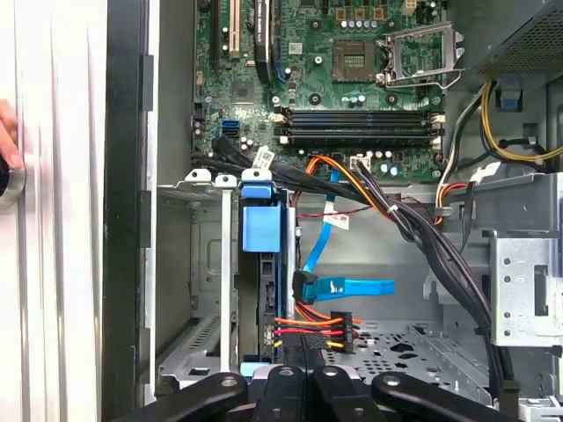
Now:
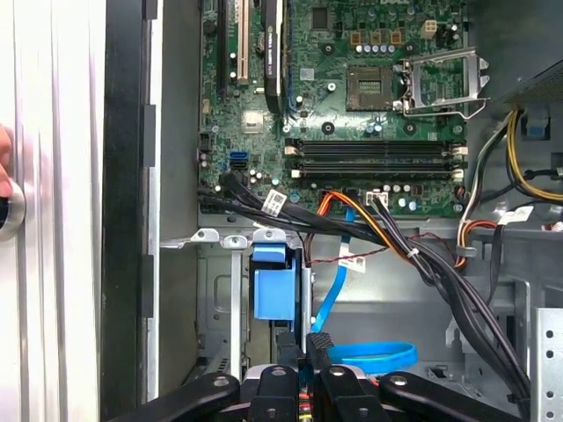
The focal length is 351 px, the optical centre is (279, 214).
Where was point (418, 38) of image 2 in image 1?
[399, 15]
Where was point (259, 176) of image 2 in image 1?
[249, 143]
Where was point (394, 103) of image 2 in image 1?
[377, 75]
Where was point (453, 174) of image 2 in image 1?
[431, 139]
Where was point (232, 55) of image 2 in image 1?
[225, 29]
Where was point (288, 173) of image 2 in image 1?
[277, 141]
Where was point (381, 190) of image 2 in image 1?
[364, 155]
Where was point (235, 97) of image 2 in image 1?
[227, 69]
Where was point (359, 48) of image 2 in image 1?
[344, 24]
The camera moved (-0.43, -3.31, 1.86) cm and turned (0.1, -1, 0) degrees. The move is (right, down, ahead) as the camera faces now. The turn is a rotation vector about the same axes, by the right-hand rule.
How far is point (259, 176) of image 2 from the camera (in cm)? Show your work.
In image 1: (249, 143)
Lens distortion: small
With the camera's turn undone = (249, 143) rotated by (-0.1, 1, 0) degrees = (255, 144)
Disparity in y = 144 - 176 = -32 px
Pixels from centre = 144 - 214 = -70 px
Depth = (focal length × move down - pixels from centre × move ahead) / disparity = (351 × (-3.31) - (-70) × 1.86) / (-32) = (-1161.81 - (-130.2)) / (-32) = -1031.61 / (-32) = 32.2 cm
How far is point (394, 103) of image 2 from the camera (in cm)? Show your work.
In image 1: (377, 75)
Lens distortion: small
With the camera's turn undone = (377, 75) rotated by (-0.1, 1, 0) degrees = (384, 75)
Disparity in y = 75 - 103 = -28 px
Pixels from centre = 75 - 214 = -139 px
Depth = (focal length × move down - pixels from centre × move ahead) / disparity = (351 × (-3.31) - (-139) × 1.86) / (-28) = (-1161.81 - (-258.54)) / (-28) = -903.27 / (-28) = 32.3 cm
